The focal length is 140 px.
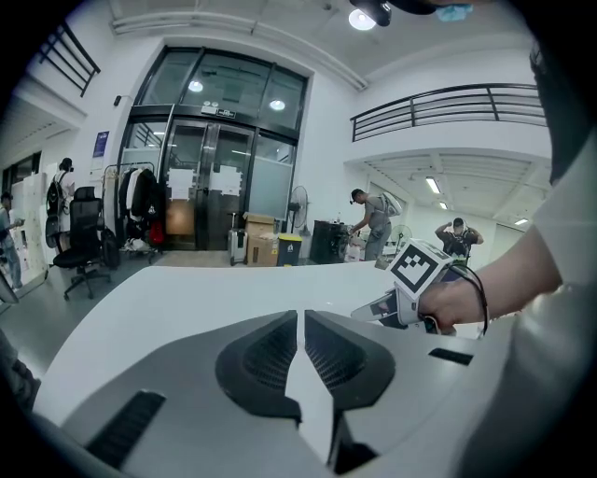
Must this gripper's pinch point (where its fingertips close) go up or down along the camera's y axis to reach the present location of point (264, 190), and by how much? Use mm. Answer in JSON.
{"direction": "up", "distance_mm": 1084}

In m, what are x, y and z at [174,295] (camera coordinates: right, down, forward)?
(-0.293, 0.132, 0.264)

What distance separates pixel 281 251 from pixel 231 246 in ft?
2.557

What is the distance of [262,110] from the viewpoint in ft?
7.567

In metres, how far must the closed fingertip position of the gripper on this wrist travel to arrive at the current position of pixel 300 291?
0.295

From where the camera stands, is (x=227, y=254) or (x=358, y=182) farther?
(x=358, y=182)

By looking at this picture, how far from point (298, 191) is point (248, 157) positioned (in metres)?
1.200

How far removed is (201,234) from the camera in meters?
2.398

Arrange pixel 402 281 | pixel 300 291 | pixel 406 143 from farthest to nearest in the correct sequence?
pixel 406 143 → pixel 300 291 → pixel 402 281

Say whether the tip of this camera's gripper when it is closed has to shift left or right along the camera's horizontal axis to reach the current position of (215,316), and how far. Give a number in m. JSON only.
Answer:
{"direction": "left", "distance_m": 0.174}

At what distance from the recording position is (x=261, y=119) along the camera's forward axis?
2278 millimetres

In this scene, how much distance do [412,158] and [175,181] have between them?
468.8cm

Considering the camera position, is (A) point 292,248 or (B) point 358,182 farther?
(B) point 358,182

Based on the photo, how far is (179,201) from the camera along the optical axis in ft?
6.736

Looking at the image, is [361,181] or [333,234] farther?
[361,181]

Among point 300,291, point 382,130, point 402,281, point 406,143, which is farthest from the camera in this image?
point 382,130

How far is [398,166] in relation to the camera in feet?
9.466

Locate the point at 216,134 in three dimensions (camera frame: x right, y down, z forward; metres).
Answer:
(-1.468, -1.948, 2.031)

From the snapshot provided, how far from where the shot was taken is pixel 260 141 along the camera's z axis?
8.119 ft

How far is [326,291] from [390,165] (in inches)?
160.39

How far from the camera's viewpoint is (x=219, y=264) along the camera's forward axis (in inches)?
81.77

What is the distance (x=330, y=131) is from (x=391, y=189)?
9.753 ft

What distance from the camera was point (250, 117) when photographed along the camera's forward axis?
2160 mm

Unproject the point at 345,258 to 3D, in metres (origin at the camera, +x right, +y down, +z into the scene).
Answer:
(1.155, 0.416, 3.229)

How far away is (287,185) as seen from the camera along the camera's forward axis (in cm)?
299.3

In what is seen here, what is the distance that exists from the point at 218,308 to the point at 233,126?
3.142 m

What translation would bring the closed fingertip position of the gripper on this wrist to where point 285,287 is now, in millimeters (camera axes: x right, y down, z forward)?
(-40, 84, 296)
